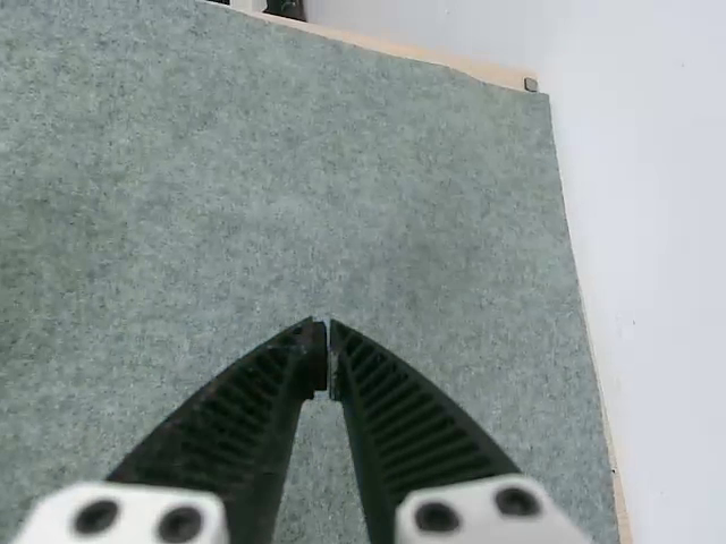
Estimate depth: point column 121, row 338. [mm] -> It's about 292 millimetres away.
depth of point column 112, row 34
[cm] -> Somewhere near 33.8 centimetres.
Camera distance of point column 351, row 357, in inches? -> Looks like 4.7 inches.
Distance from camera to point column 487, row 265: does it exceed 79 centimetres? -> No
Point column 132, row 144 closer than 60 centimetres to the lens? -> Yes
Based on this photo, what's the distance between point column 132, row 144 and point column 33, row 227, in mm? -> I get 76 millimetres.
